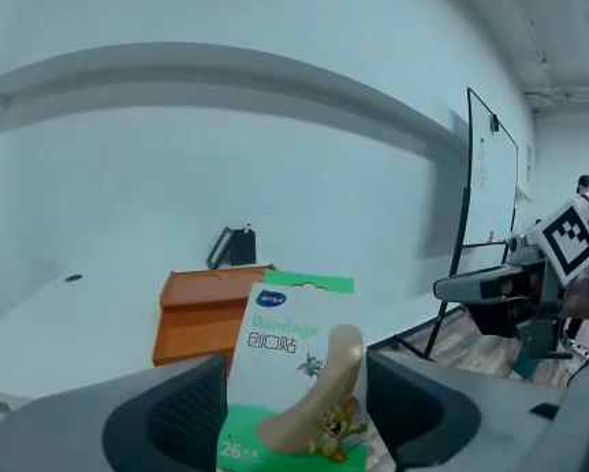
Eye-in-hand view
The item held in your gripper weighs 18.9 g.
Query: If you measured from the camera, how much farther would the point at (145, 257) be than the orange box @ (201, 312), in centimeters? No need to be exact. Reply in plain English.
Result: Approximately 37 cm.
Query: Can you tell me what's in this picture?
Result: My gripper is holding a box of bandages with cartoon characters on it, with an open orange-brown box on a white surface behind it, and a whiteboard and another robot arm off to the right.
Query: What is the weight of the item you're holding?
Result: It weighs 18.9 g.
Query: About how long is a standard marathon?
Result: About 42.2 kilometres
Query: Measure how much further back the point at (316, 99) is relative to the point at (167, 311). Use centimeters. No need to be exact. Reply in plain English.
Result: My estimate is 57 cm.
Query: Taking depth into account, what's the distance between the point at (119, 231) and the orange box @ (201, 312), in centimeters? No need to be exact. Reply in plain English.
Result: Just about 63 cm.
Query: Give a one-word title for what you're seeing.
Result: Bandages
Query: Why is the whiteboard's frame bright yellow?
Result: It isn't; the frame is black.
